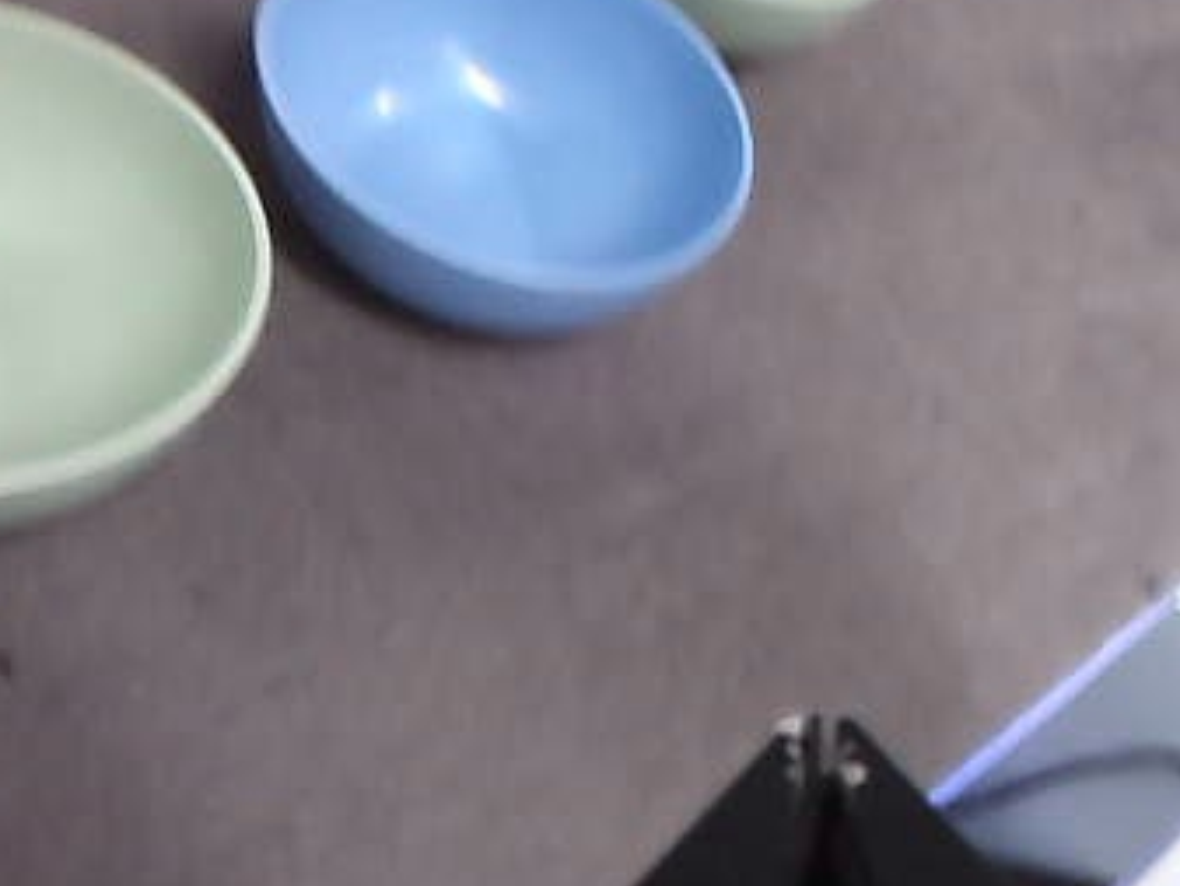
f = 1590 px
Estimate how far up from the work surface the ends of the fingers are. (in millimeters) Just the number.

243

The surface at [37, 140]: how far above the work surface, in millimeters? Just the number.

30

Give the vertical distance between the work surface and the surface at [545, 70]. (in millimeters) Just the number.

23

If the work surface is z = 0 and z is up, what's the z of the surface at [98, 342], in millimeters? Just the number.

15

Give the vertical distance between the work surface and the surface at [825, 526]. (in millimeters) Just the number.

0

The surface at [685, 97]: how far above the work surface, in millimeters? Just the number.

43

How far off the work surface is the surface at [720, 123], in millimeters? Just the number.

49

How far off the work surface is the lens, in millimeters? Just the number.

356

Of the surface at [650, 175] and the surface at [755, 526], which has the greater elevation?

surface at [650, 175]

